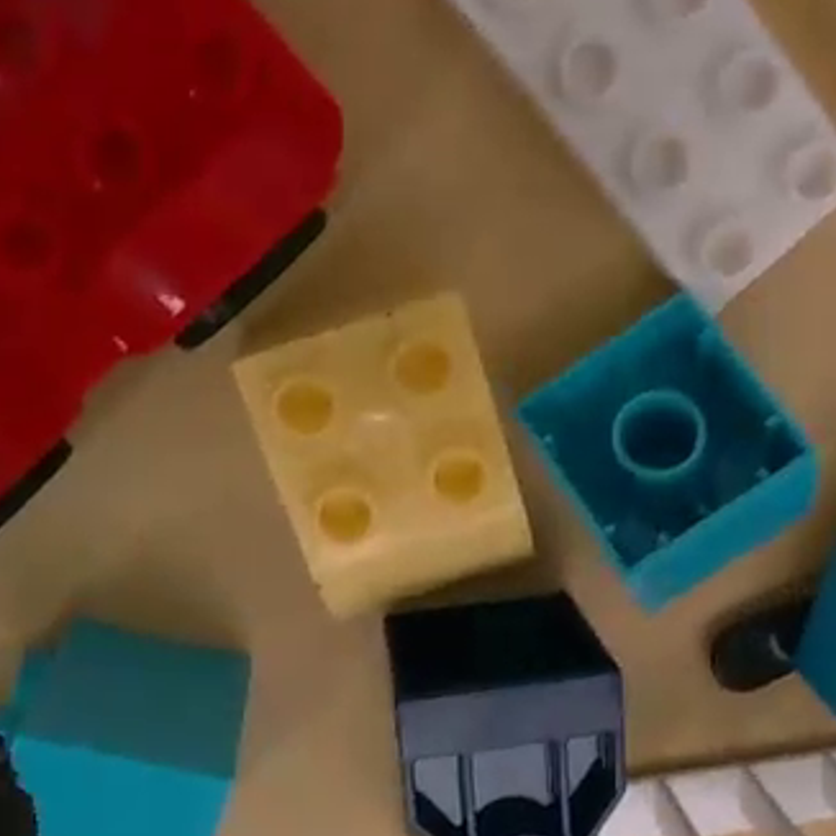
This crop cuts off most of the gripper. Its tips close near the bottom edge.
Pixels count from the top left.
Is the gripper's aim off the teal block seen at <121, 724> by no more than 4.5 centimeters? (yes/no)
No.

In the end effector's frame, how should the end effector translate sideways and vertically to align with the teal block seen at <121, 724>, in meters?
0.054 meters to the left and 0.027 meters down.

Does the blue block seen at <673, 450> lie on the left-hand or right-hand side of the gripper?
Right.

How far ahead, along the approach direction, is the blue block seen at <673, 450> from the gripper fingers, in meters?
About 0.063 meters.

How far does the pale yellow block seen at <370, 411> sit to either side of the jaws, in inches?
0.7 inches to the left.

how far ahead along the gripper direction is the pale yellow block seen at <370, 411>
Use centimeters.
About 5.6 centimeters.

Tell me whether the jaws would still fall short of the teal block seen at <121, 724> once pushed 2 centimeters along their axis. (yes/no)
Yes.

